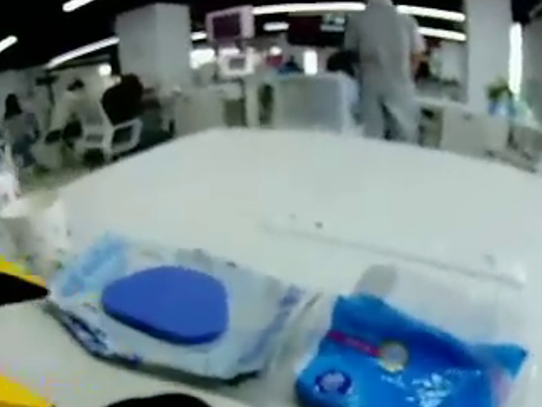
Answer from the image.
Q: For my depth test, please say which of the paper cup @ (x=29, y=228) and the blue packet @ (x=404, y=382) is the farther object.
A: The paper cup.
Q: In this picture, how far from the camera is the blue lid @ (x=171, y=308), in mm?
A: 244 millimeters.
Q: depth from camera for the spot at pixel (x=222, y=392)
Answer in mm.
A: 188 millimeters.
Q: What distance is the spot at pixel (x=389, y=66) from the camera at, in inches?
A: 91.5 inches.
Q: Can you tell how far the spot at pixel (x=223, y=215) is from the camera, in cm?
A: 43.7 centimeters.
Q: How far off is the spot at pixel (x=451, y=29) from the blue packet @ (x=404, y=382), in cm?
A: 610.4 centimeters.
